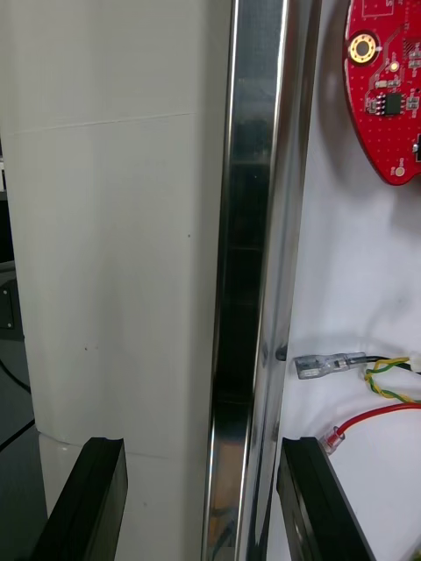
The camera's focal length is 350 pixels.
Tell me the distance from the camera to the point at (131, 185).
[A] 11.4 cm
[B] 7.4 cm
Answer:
A
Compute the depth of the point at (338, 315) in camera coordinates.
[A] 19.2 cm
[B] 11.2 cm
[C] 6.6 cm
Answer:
B
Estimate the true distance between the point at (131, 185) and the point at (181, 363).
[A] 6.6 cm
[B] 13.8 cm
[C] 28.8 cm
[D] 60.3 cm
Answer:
A
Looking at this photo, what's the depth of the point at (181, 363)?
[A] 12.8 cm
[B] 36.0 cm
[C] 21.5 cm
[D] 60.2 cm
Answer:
A
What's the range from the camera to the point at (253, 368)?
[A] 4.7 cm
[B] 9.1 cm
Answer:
B
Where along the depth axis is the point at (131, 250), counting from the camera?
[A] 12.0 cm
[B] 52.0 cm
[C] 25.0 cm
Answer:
A
